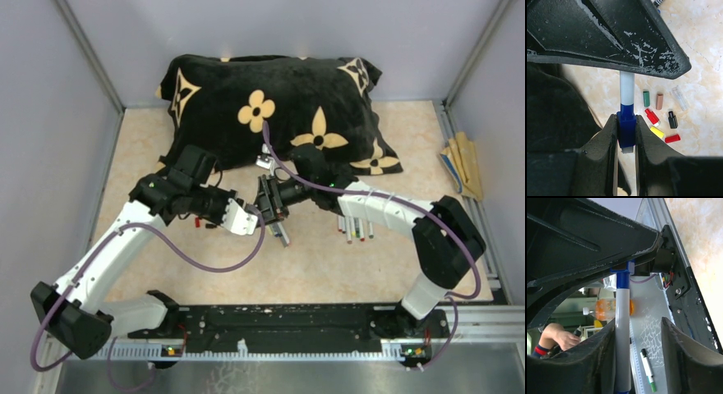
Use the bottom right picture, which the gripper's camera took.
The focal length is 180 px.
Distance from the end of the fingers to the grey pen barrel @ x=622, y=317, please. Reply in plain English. The separation between the fingertips and the grey pen barrel @ x=622, y=317 measures 3 centimetres.
